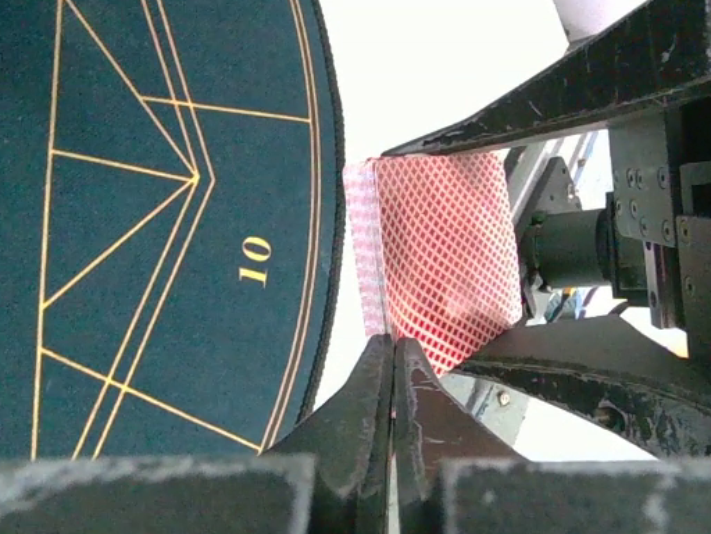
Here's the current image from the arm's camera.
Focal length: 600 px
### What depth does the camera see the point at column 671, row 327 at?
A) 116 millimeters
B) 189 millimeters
B

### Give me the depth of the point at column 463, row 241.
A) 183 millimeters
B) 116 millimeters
A

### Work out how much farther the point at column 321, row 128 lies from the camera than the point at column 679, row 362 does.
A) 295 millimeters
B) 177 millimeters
B

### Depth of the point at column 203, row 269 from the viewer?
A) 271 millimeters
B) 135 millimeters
A

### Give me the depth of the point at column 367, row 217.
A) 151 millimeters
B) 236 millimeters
A

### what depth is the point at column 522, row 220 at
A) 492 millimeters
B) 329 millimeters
A

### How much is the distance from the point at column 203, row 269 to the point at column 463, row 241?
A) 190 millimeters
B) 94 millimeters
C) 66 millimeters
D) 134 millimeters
D

